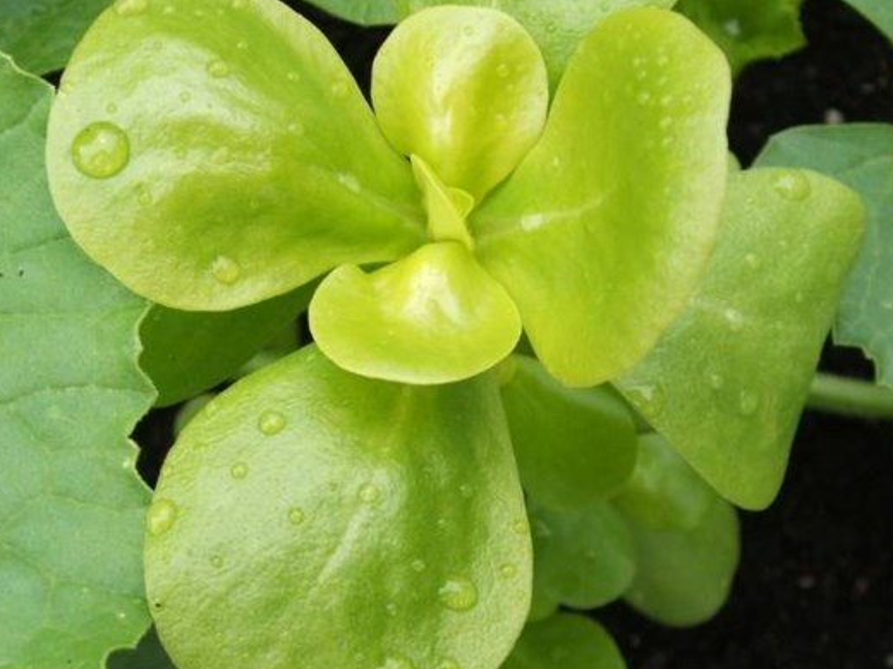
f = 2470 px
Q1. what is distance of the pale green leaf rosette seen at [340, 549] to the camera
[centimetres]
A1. 17.9 cm

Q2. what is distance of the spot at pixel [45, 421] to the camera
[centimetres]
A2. 18.8 cm

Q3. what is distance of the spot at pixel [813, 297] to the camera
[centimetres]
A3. 18.9 cm

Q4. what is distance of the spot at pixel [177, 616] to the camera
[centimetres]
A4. 17.8 cm

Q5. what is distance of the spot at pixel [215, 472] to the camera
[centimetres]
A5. 18.0 cm

